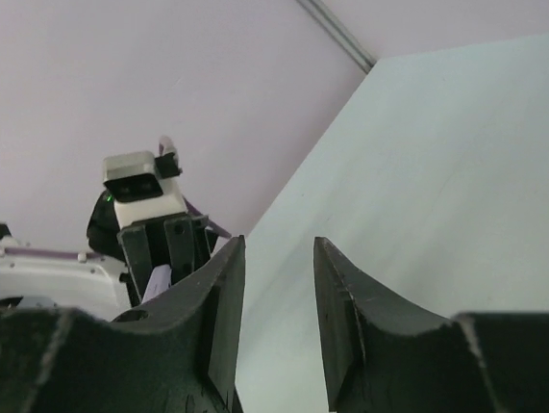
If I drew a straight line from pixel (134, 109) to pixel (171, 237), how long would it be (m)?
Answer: Just about 0.580 meters.
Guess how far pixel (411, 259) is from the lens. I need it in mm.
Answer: About 480 millimeters.
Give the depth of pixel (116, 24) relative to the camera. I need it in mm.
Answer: Depth: 758 millimeters.
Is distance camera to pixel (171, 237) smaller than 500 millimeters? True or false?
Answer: True.
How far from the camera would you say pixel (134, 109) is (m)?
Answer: 0.806 meters or so.
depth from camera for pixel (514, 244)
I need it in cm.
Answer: Pixel (514, 244) sits about 38.4 centimeters away.
